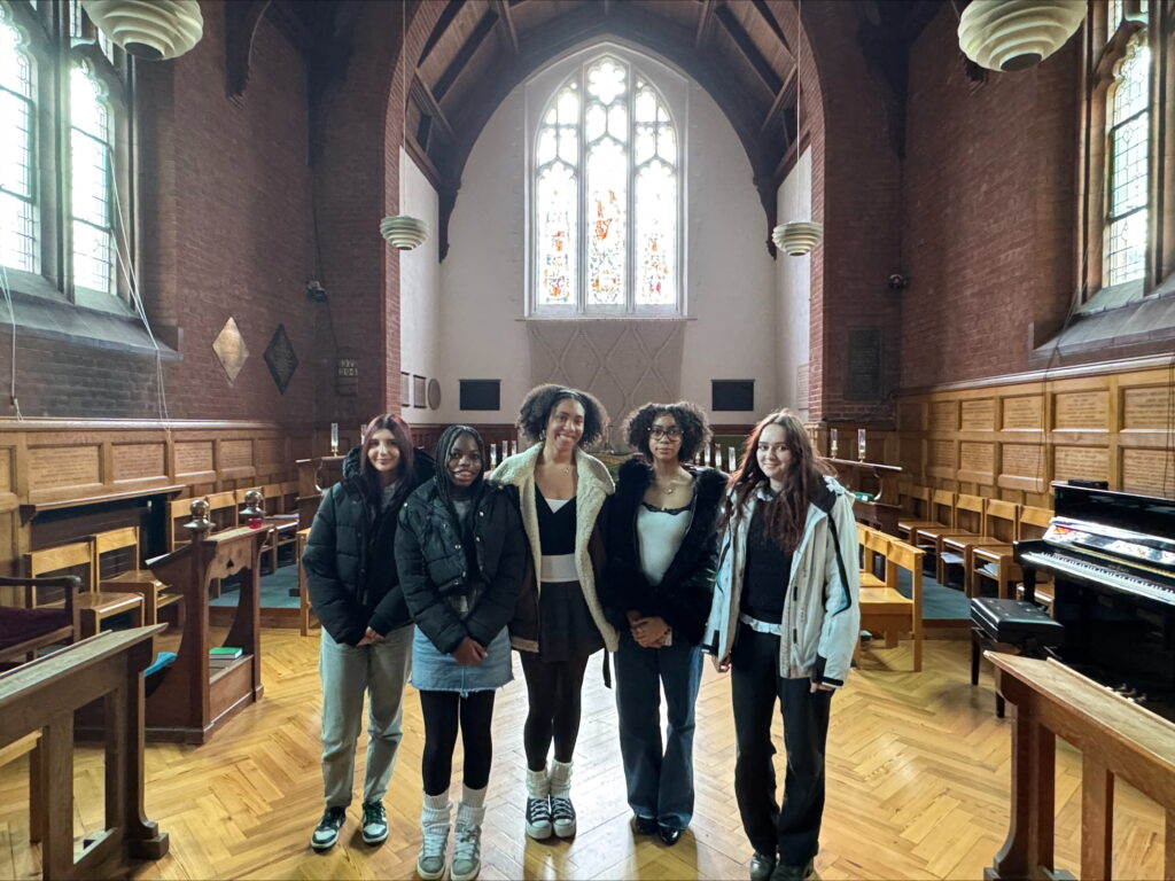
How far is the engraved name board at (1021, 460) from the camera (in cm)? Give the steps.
Edges: (1000, 460), (1041, 460)
True span ≈ 34.5 cm
Span in pixels = 1041 - 1000 = 41 px
Focal length ≈ 620 px
Distance from the camera = focal length * true span / span in pixels = 620 * 34.5 / 41 = 521.7 cm
